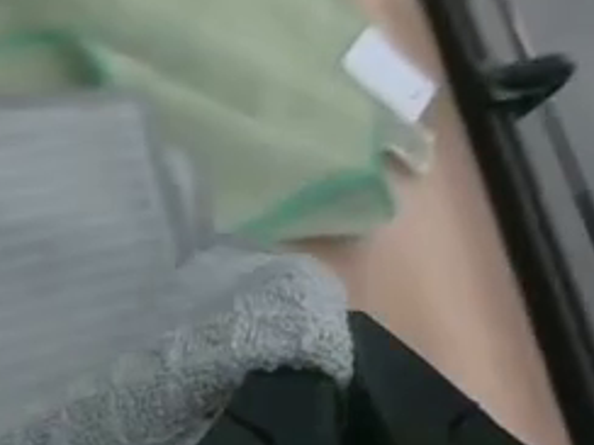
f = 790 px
distance camera to the spot at (561, 113) - 2.254 m.
distance camera to the spot at (373, 443) - 0.076 m.
distance camera to the spot at (205, 166) - 0.303 m.
distance camera to the spot at (101, 319) - 0.270 m.
distance camera to the spot at (587, 229) - 2.031 m.
distance camera to the spot at (130, 25) - 0.313 m.
